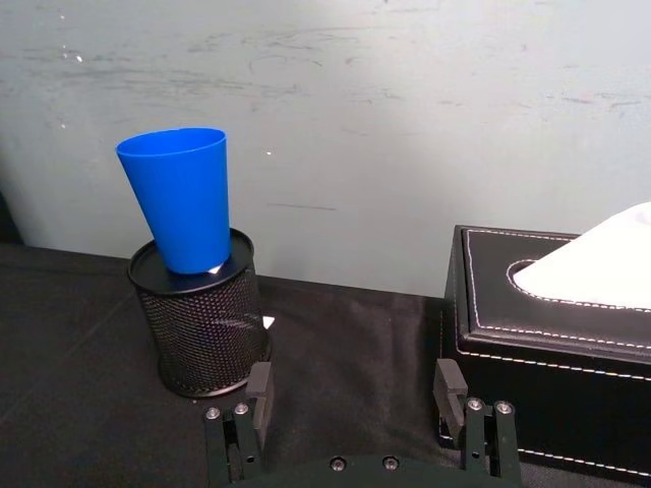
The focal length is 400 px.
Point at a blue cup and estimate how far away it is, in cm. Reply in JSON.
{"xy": [183, 198], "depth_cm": 22.4}
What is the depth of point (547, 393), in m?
0.210
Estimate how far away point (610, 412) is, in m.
0.206
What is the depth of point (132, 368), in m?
0.316
